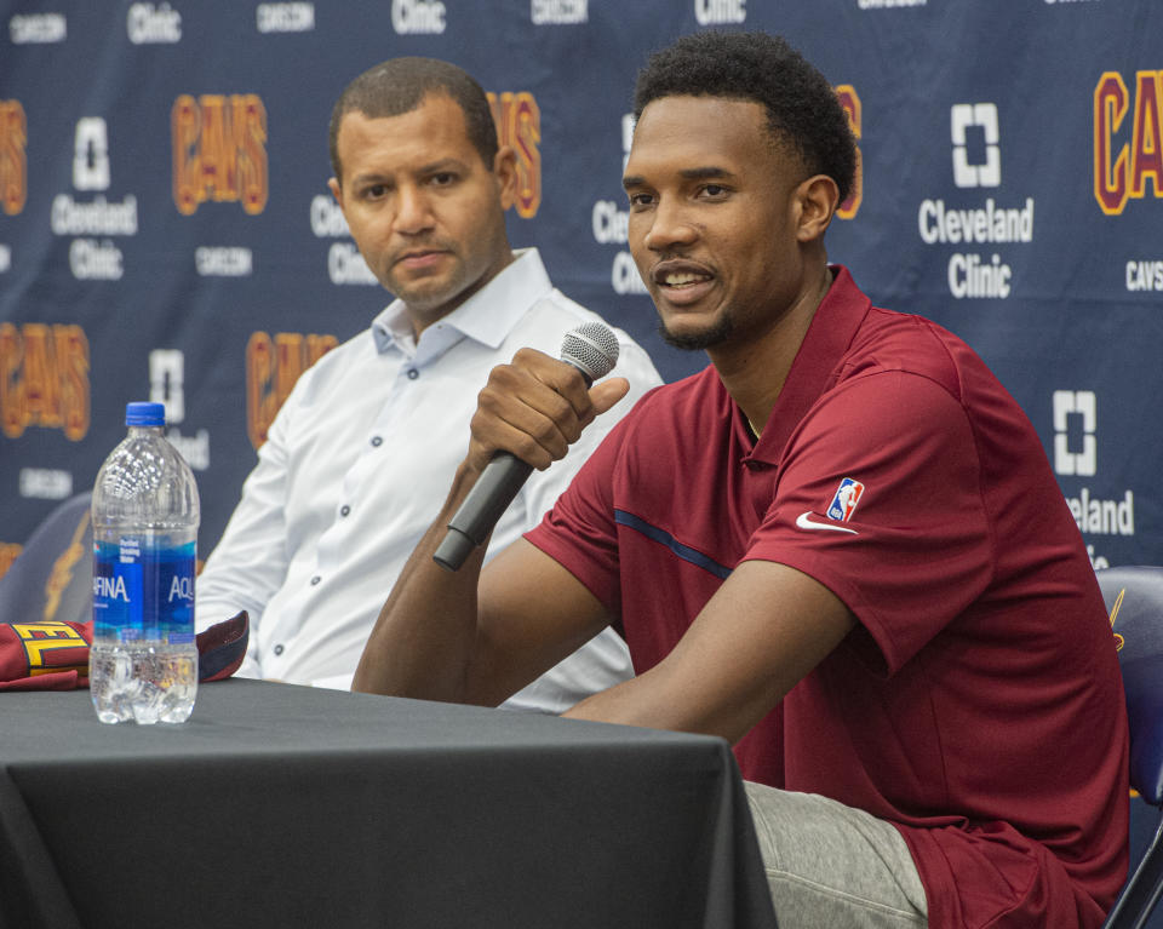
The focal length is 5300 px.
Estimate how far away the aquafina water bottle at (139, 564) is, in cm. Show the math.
Edges: (147, 402), (143, 723)
Physical span: about 22.6 cm
Span in pixels = sqrt((147 - 143)^2 + (723 - 402)^2) = 321 px
Distance = focal length * physical span / span in pixels = 5300 * 22.6 / 321 = 373.1 cm
